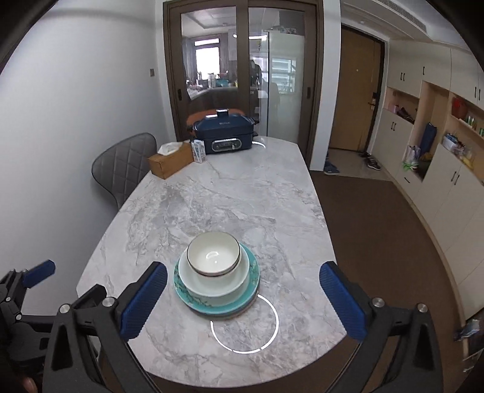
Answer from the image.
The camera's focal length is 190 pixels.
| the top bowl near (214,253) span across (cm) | 11.3 |
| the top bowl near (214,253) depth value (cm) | 38.9 |
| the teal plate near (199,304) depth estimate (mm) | 360 |
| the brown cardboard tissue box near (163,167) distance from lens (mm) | 756 |
